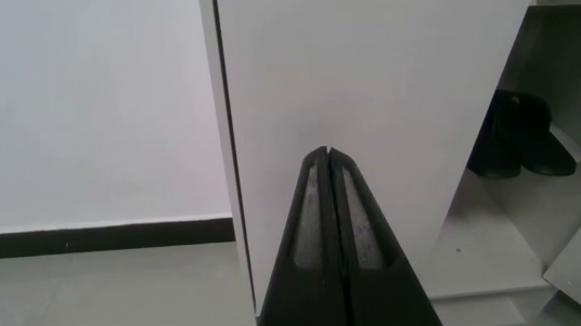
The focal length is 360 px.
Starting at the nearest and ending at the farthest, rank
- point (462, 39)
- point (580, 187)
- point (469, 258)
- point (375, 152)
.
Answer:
point (462, 39) → point (375, 152) → point (580, 187) → point (469, 258)

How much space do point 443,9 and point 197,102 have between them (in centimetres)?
39.9

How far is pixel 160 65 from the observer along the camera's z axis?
1.725 feet

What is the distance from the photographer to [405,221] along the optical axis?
400 mm

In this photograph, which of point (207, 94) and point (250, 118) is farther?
point (207, 94)

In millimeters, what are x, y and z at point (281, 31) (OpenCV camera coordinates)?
(-6, -93, 256)

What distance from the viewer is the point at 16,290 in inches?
26.51

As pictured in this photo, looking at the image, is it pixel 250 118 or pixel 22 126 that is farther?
pixel 22 126

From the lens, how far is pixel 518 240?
0.589m

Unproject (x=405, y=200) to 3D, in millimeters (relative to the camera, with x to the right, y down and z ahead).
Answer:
(125, 41, 380)

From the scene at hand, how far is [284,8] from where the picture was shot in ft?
0.809

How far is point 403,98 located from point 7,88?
55.9 centimetres

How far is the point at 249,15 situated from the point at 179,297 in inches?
22.54

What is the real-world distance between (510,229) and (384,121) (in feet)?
1.472

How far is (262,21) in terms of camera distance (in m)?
0.250

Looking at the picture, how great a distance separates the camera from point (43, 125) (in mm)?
566

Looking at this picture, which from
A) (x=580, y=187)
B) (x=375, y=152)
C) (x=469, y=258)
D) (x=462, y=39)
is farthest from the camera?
(x=469, y=258)

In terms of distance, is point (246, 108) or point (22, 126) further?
point (22, 126)

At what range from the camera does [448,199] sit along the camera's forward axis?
1.266 ft

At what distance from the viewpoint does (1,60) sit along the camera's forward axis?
50.5cm

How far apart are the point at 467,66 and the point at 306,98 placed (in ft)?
0.446

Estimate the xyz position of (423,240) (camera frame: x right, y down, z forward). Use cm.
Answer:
(16.3, 9.6, 42.7)
